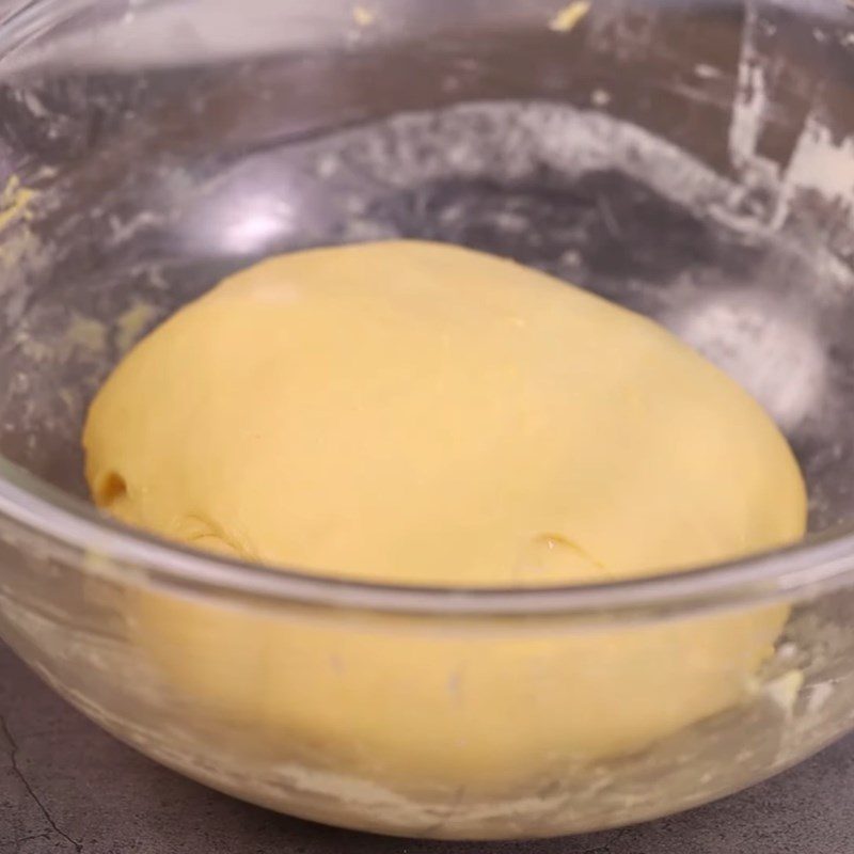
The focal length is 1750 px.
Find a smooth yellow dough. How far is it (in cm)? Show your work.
Location: (442, 497)
Edges: (90, 428), (784, 610)
Apparent size = sqrt((784 - 90)^2 + (610 - 428)^2) = 717 px
Real size ≈ 16.5 cm
Depth = focal length * real size / apparent size = 1750 * 16.5 / 717 = 40.3 cm
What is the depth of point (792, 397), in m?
0.490
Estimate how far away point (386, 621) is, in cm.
30.4
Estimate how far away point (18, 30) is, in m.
0.462
